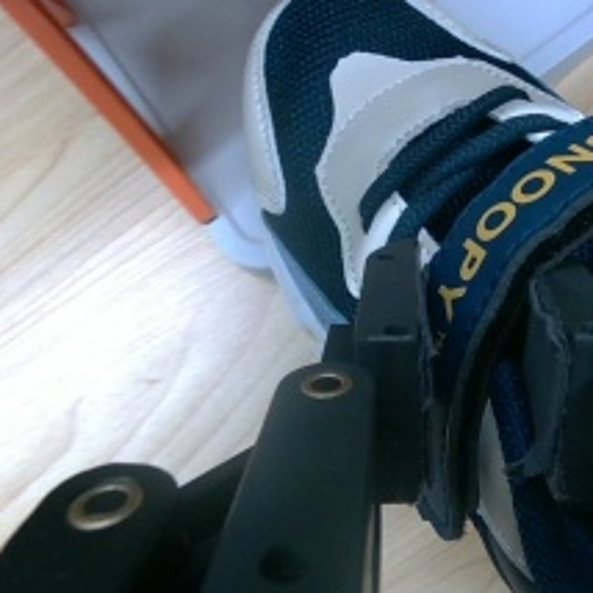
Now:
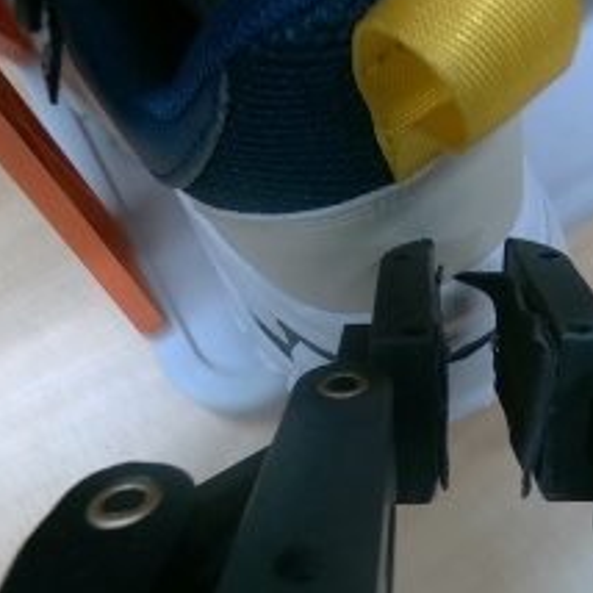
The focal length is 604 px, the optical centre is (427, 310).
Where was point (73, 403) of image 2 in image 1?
[154, 279]
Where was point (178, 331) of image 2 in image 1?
[222, 215]
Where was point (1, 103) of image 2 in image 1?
[83, 57]
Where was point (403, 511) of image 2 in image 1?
hidden
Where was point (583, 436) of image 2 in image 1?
on the gripper
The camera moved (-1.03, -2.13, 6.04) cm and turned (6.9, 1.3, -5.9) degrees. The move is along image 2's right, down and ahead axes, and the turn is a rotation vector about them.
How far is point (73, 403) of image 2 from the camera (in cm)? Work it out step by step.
Same point in image 1: (154, 279)
Lens distortion: small
With the camera's turn undone = (154, 279) rotated by (-6.9, -1.3, 5.9) degrees = (139, 323)
Disparity in y = 323 - 403 = -80 px
Pixels from centre = 323 - 310 = 13 px
Depth = (focal length * move down - pixels from centre * move ahead) / disparity = (604 * (-2.13) - 13 * 6.04) / (-80) = (-1286.52 - 78.52) / (-80) = -1365.04 / (-80) = 17.1 cm
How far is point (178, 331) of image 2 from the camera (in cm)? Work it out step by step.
Same point in image 1: (222, 215)
Lens distortion: small
With the camera's turn undone = (222, 215) rotated by (-6.9, -1.3, 5.9) degrees = (217, 267)
Disparity in y = 267 - 331 = -64 px
Pixels from centre = 267 - 310 = -43 px
Depth = (focal length * move down - pixels from centre * move ahead) / disparity = (604 * (-2.13) - (-43) * 6.04) / (-64) = (-1286.52 - (-259.72)) / (-64) = -1026.8 / (-64) = 16.0 cm
